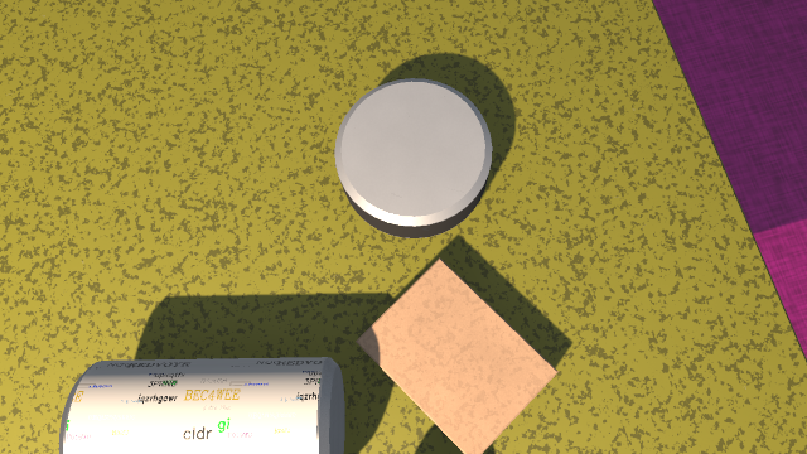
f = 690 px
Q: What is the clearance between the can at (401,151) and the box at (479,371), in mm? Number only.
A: 16
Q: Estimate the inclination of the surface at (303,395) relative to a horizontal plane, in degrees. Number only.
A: 26
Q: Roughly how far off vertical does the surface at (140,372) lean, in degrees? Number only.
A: 37
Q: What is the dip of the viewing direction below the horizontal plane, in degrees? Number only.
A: 75
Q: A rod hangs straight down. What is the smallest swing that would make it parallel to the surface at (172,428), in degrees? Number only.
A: 89
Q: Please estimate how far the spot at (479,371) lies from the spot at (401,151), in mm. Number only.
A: 121
